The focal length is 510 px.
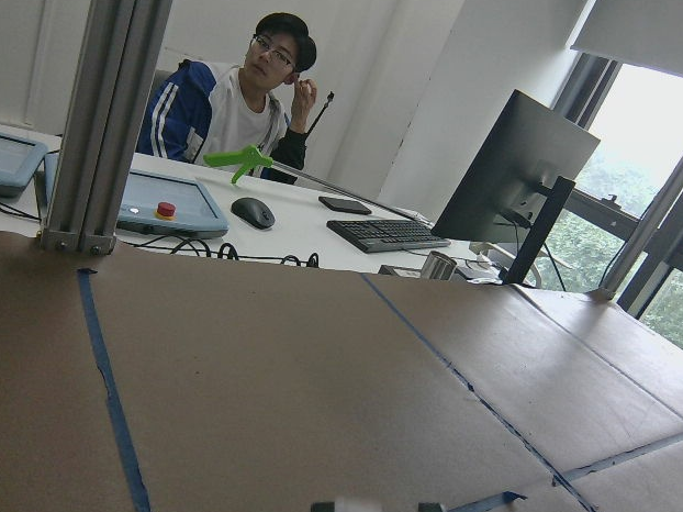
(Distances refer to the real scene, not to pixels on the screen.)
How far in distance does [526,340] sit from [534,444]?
29.3cm

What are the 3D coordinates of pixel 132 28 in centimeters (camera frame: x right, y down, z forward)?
(-18.7, -20.3, 45.7)

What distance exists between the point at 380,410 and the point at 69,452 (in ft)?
0.902

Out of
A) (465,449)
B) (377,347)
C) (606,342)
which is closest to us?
(465,449)

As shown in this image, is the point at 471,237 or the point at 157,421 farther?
the point at 471,237

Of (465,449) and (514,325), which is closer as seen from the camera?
(465,449)

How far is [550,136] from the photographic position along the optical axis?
43.77 inches

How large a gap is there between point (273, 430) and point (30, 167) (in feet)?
2.253

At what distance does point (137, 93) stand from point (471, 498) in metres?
0.476

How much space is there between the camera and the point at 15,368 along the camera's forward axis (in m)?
0.374

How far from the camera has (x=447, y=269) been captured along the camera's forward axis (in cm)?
97.7

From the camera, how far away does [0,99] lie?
2.012 metres

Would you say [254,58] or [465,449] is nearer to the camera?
[465,449]

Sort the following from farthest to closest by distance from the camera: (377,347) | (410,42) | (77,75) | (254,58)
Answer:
1. (410,42)
2. (254,58)
3. (377,347)
4. (77,75)

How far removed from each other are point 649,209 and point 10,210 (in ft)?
4.192

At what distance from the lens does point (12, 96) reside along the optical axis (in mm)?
2029

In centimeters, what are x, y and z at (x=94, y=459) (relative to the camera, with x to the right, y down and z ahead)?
(-16.1, 13.3, 33.2)

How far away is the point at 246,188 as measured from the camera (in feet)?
4.263

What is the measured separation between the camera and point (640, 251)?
3.936 ft

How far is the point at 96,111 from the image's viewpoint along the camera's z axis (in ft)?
1.556

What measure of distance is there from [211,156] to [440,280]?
641 millimetres

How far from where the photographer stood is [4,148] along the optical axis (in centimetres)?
87.7

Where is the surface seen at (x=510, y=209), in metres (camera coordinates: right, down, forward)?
(0.387, -0.107, 1.171)
